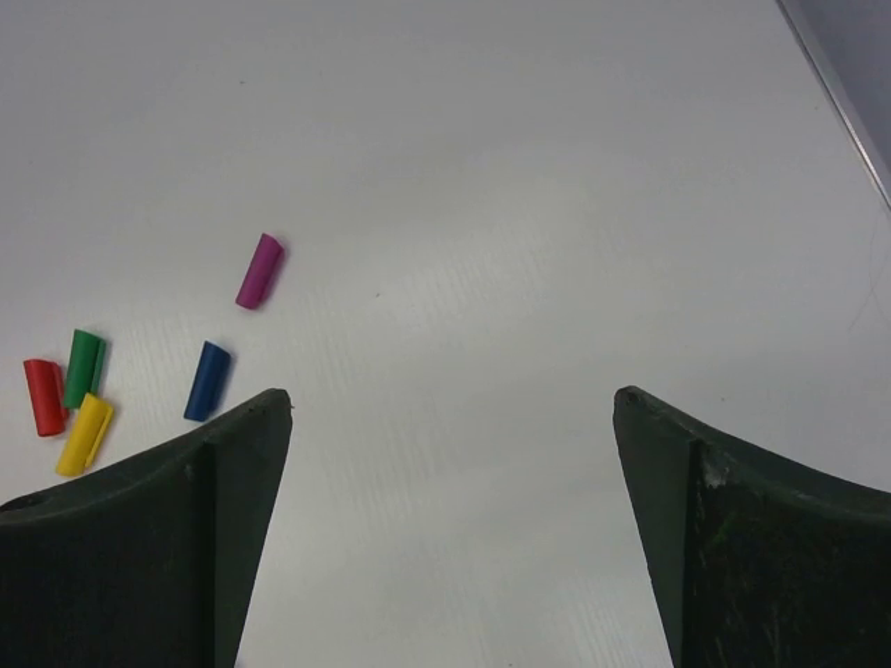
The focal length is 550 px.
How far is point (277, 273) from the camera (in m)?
0.305
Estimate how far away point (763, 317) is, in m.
0.295
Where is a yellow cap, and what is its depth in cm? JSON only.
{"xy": [93, 416], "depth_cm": 28.1}
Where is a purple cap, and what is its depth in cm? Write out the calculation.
Pixel: (270, 251)
Edge pixels: (246, 308), (275, 239)
Apparent size = √((275 - 246)² + (308 - 239)²) = 75 px
Physical size ≈ 4.1 cm
Depth = focal length · physical size / apparent size = 550 · 4.1 / 75 = 30.1 cm
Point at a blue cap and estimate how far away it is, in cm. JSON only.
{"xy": [215, 362], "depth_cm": 28.5}
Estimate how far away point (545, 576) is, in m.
0.266
